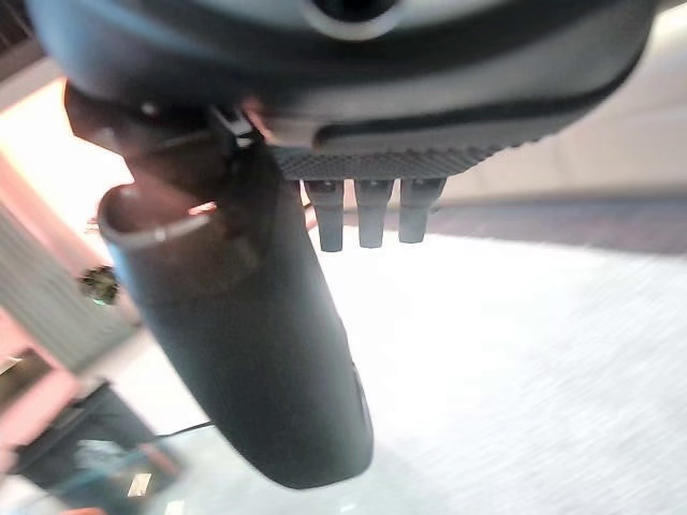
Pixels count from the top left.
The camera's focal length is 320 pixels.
Question: What distance separates the surface at <219, 373> from the camera?
(A) 0.12 metres
(B) 0.44 metres
(C) 0.06 metres
(D) 0.23 metres
Answer: C

Question: What distance separates the surface at <294, 356> from the camera?
(A) 0.06 metres
(B) 0.04 metres
Answer: A

Question: What distance separates the surface at <203, 359> from the camera?
(A) 0.06 metres
(B) 0.09 metres
(C) 0.04 metres
Answer: A

Question: What distance separates the surface at <265, 105> from the camera?
(A) 0.08 metres
(B) 0.05 metres
(C) 0.19 metres
(D) 0.12 metres
Answer: B

Question: What distance separates the surface at <659, 412> from the camera?
(A) 0.39 metres
(B) 0.73 metres
(C) 1.39 metres
Answer: A

Question: What distance separates the surface at <296, 221> from the camera?
(A) 0.02 metres
(B) 0.06 metres
(C) 0.03 metres
(D) 0.01 metres
Answer: B

Question: How far off is the surface at <245, 266> from whoever took this picture?
(A) 0.12 metres
(B) 0.06 metres
Answer: B

